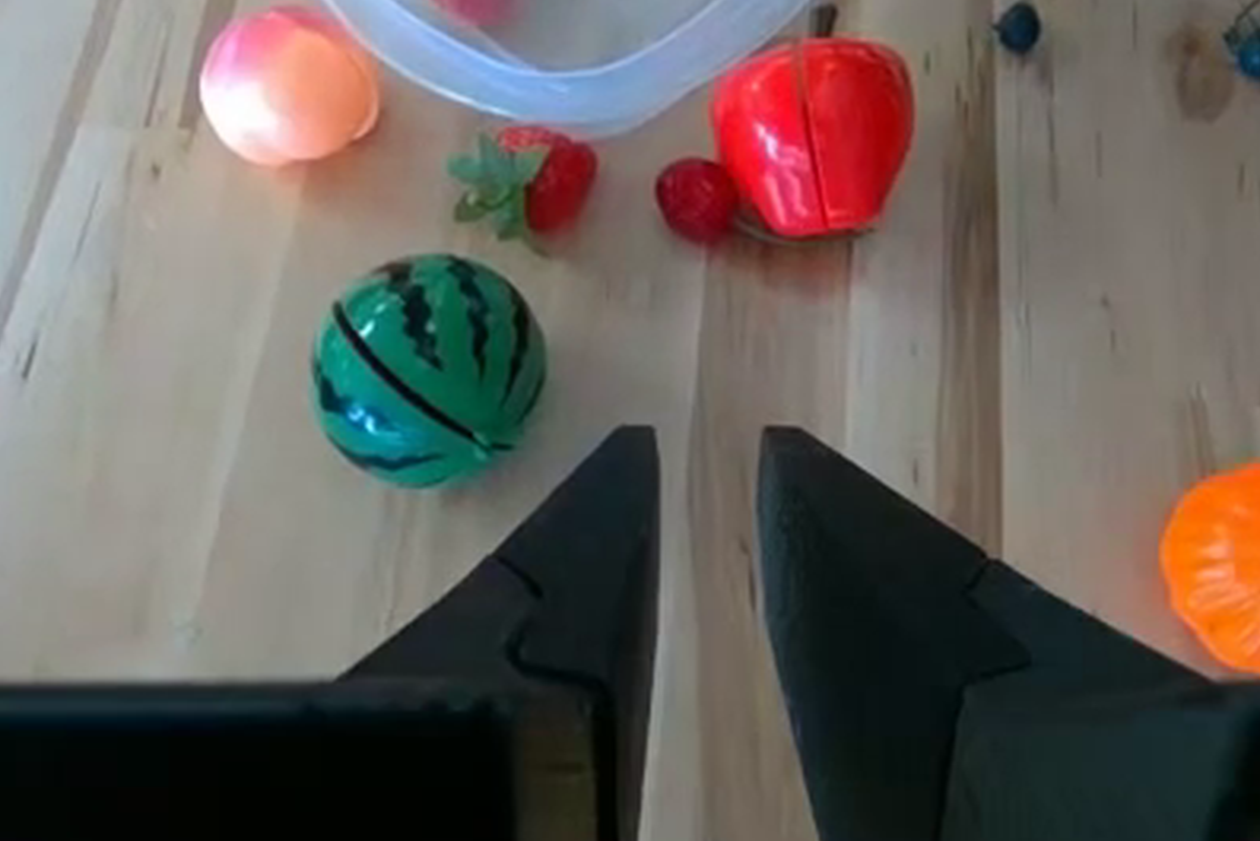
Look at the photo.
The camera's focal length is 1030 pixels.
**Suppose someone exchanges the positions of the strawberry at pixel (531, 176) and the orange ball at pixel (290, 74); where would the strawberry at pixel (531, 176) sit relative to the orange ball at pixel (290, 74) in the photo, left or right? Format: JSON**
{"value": "left"}

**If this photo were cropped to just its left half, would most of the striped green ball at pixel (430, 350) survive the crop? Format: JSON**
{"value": "yes"}

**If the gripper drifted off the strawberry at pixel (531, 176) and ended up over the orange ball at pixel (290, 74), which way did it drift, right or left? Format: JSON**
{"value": "left"}

